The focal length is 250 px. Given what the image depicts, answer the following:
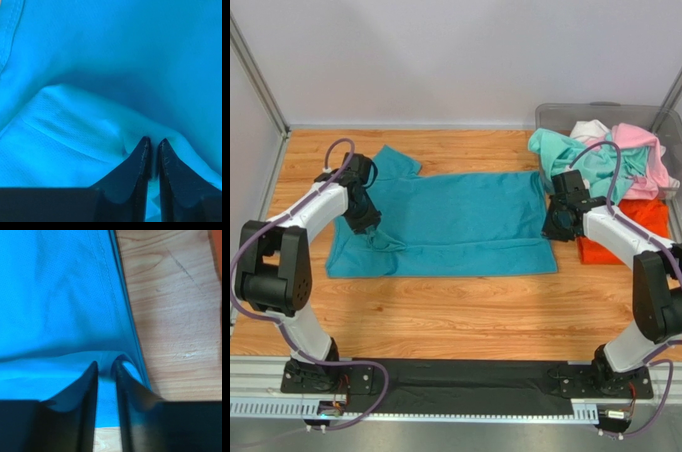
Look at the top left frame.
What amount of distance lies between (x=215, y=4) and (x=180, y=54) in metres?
0.038

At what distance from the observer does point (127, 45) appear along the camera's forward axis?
16.5cm

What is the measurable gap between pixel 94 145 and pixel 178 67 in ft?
0.265

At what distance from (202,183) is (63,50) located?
126 millimetres

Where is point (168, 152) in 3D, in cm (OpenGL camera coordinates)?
(2.6, -1.9, -11.2)

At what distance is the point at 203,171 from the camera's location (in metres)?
0.203

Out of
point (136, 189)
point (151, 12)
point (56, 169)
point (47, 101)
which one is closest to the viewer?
point (136, 189)

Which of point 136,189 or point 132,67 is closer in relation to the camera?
point 136,189

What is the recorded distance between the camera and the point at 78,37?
0.165 meters

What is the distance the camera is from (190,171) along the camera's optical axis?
8.9 centimetres

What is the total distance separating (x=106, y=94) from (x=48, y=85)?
0.131 ft

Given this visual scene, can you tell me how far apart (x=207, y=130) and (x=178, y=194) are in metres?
0.137

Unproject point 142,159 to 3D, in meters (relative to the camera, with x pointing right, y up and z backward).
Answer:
(0.014, -0.020, -0.105)

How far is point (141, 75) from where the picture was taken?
0.571 feet

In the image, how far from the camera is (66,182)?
0.210 m

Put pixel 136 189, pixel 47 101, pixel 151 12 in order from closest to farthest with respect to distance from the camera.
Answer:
pixel 136 189 < pixel 151 12 < pixel 47 101

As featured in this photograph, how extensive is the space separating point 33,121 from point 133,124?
69 millimetres

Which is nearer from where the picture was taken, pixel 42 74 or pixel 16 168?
pixel 42 74

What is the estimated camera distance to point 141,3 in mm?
152

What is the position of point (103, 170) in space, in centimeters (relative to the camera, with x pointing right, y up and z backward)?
(-0.5, -4.6, -19.9)

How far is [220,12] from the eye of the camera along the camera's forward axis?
0.150m

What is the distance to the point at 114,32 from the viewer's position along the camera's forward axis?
16.2cm

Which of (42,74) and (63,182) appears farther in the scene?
(63,182)
